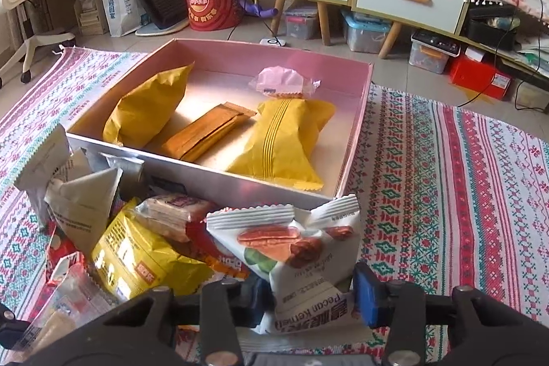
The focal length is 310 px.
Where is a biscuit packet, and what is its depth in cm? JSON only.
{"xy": [304, 252], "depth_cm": 12.4}
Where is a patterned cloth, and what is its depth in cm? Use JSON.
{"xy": [463, 199], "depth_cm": 26.0}
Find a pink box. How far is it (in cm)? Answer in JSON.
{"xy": [225, 66], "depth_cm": 34.6}
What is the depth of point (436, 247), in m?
0.224
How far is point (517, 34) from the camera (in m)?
0.828
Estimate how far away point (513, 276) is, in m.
0.212
